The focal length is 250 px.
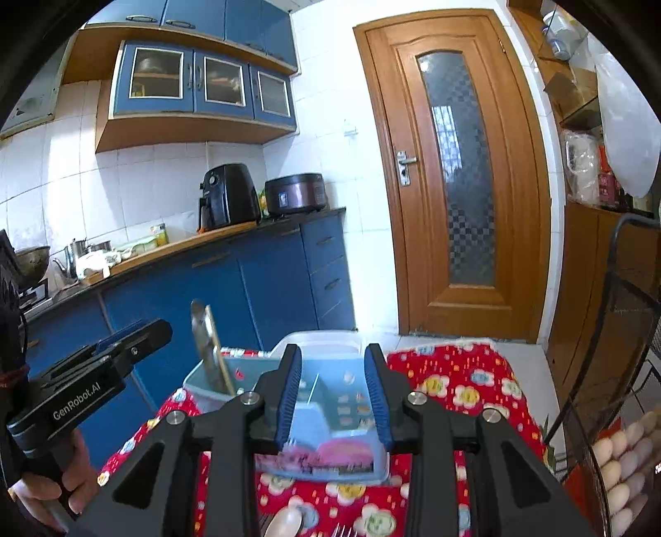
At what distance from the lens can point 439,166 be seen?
1.07 metres

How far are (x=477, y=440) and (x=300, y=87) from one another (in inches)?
67.94

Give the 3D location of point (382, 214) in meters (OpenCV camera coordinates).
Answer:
(0.276, -0.389, 1.307)

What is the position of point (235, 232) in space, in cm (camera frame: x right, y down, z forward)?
(-30.8, -17.6, 76.5)

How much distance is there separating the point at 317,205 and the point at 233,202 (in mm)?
431

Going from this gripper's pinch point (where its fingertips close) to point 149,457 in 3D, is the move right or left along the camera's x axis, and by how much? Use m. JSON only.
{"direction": "left", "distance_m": 0.055}

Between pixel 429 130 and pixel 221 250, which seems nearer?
pixel 221 250

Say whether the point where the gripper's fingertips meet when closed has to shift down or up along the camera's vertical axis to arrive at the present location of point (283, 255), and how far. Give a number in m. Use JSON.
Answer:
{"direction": "up", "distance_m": 0.160}

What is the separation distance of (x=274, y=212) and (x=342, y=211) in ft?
1.27

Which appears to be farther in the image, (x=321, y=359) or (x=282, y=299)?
(x=282, y=299)

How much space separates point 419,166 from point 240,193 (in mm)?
859

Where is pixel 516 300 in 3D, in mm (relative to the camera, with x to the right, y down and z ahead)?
(978, 72, 1079)

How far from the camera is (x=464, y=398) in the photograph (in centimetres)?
29.2

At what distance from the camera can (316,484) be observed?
0.666ft

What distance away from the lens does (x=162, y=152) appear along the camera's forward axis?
35.52 inches

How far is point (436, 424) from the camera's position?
0.06m

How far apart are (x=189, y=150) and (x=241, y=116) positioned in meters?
0.34

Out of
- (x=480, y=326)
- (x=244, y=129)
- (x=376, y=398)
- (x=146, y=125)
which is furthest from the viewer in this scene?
(x=480, y=326)

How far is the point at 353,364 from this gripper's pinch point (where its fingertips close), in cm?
10.4

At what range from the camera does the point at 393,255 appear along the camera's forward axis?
4.426ft

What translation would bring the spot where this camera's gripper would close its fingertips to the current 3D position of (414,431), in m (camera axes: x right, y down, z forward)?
(0.025, 0.009, -0.063)

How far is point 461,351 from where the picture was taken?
37.5 centimetres

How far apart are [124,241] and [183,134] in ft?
1.85

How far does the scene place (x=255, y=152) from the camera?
142.9 centimetres

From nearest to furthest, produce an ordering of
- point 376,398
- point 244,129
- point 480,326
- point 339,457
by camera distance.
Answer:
point 376,398 → point 339,457 → point 244,129 → point 480,326

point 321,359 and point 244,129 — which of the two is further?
point 244,129

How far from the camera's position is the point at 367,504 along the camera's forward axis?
6.84 inches
